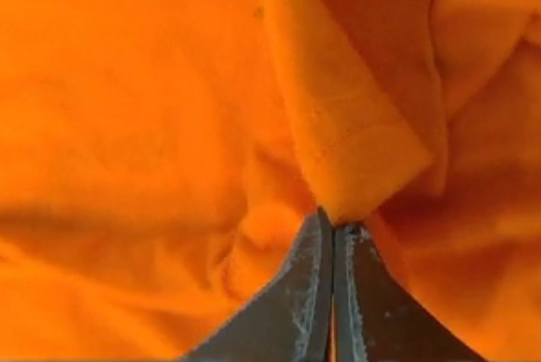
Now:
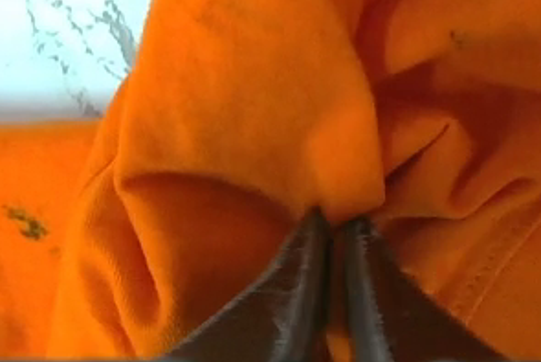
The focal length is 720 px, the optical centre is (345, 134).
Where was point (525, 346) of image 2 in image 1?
out of view
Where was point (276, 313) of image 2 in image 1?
on the gripper
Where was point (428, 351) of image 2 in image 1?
on the gripper
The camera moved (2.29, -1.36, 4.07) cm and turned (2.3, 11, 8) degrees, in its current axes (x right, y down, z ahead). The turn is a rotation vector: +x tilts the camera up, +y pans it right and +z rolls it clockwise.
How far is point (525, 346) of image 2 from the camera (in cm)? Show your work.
Same point in image 1: out of view, so can't triangulate
Depth by eye ≈ 14.3 cm
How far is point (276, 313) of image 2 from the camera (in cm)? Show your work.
Same point in image 1: it moves with the camera, so can't triangulate
Depth by eye ≈ 9.4 cm
